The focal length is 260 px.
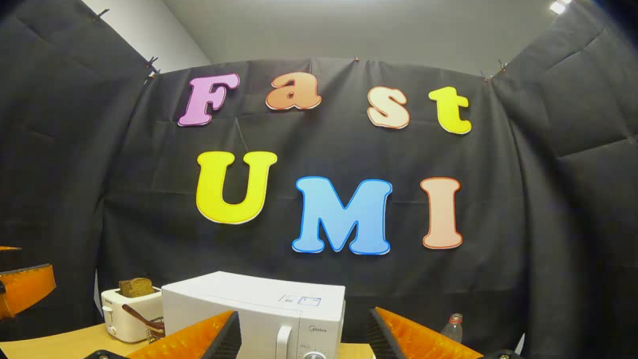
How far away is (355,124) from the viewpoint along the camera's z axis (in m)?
1.036

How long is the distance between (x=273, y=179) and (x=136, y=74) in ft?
3.751

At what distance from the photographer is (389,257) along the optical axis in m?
0.861

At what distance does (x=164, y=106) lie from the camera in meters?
1.095

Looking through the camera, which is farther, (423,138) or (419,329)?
(423,138)

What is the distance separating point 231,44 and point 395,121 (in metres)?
2.233

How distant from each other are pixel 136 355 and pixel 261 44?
2.856 metres

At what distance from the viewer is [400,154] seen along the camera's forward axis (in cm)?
97.9

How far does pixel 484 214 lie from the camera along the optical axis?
84.1 cm

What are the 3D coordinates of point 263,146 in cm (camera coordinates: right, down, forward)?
(-22.5, -15.7, 102.4)

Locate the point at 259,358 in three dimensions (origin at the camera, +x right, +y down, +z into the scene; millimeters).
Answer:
(-116, 405, 385)

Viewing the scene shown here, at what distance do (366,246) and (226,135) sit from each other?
76.8cm

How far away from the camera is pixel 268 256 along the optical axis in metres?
0.893

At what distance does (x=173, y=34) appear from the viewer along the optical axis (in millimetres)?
1808

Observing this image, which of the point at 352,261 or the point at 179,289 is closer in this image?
the point at 179,289

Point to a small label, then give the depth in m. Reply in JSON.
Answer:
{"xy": [302, 301], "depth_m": 0.484}

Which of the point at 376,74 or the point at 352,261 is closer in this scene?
the point at 352,261

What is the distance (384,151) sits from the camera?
0.988m
